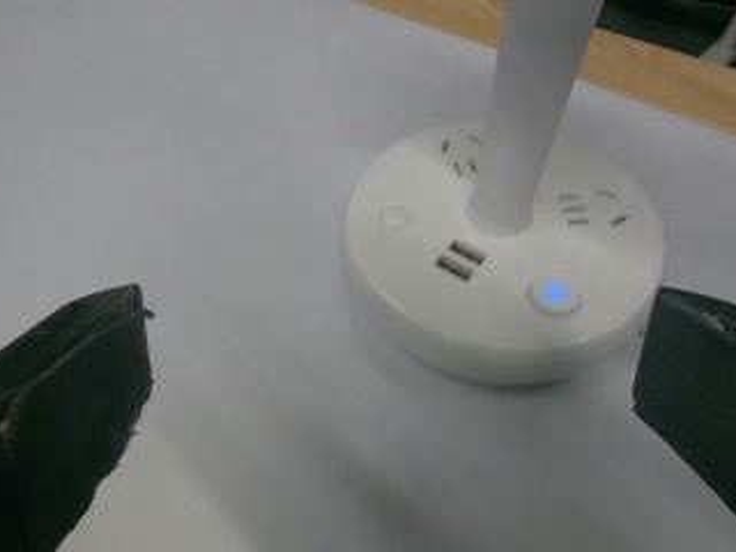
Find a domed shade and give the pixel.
There isn't a domed shade in this view.
Find a button. Give the pixel, then the depth in m.
(x=555, y=297), 0.17 m
Find a lamp. Give the pixel, then the depth in m.
(x=504, y=247), 0.18 m
Find the distance between the point at (x=132, y=143) and the camera. Round it.
0.27 m
